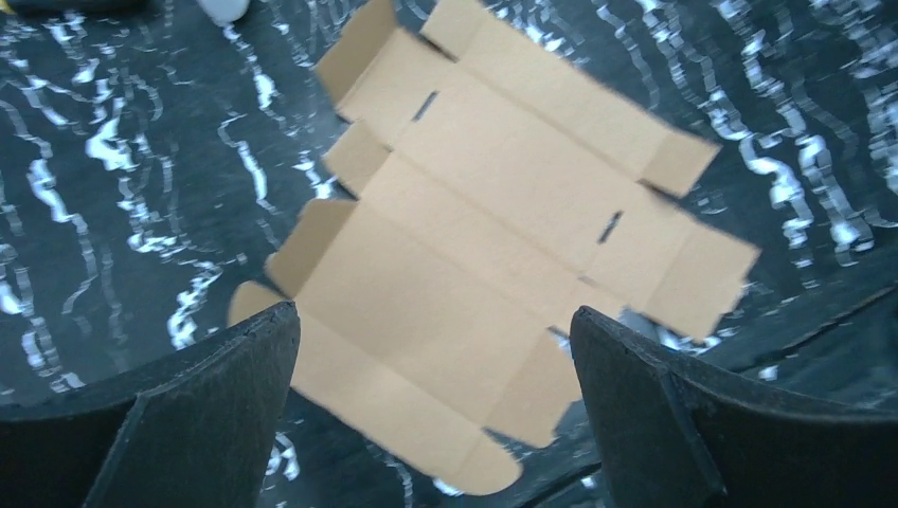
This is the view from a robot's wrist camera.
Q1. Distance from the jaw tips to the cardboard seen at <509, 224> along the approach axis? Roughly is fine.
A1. 7 inches

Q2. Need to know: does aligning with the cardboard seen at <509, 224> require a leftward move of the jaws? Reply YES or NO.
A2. NO

